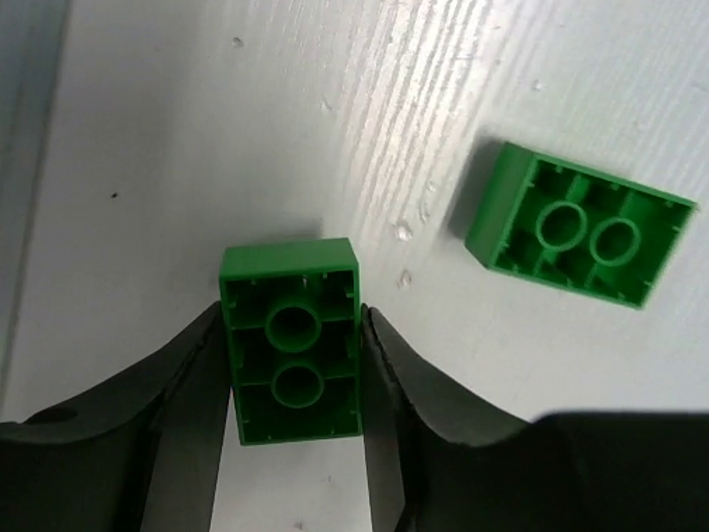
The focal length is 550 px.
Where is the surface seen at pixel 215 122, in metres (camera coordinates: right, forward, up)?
(-0.037, 0.143, 0.038)

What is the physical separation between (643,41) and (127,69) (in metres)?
0.137

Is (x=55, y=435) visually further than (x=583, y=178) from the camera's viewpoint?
No

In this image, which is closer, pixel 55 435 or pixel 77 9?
pixel 55 435

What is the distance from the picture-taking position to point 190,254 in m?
0.155

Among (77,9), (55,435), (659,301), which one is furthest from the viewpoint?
(659,301)

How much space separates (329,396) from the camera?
0.143 meters

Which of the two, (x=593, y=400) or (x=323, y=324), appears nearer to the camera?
(x=323, y=324)

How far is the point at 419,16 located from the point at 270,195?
6.1 cm

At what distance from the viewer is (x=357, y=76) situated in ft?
0.471

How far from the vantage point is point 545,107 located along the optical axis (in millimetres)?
153

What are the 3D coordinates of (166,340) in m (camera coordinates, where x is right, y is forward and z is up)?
(-0.057, 0.164, -0.023)

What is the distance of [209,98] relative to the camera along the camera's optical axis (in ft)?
0.462

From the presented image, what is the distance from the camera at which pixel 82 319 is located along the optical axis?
15.8 cm

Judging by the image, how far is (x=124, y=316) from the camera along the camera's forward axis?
0.160 metres

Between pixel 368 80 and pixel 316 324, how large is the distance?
0.066 meters

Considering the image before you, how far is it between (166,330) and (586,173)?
12.4 centimetres

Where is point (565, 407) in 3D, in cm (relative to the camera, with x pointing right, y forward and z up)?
(7.1, 19.2, -4.8)

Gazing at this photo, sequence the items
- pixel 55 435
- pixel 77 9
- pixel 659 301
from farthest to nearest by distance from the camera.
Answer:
pixel 659 301, pixel 77 9, pixel 55 435

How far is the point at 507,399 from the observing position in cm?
18.8

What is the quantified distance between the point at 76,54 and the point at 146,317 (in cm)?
7.5

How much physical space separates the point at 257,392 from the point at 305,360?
0.061 feet

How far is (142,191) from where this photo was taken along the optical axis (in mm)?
147
